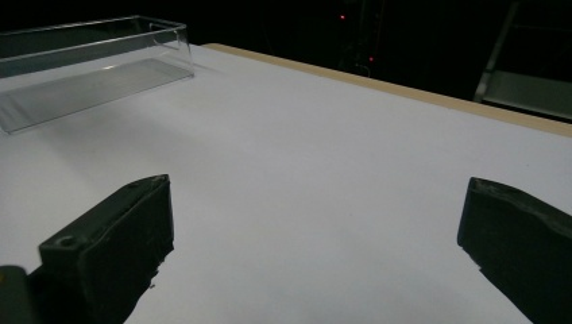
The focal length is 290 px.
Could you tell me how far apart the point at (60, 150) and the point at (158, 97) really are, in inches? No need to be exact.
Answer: approximately 6 inches
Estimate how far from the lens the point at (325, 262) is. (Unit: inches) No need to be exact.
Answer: approximately 7 inches
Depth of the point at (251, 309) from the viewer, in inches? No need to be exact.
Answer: approximately 7 inches
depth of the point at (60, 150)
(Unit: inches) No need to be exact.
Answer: approximately 12 inches
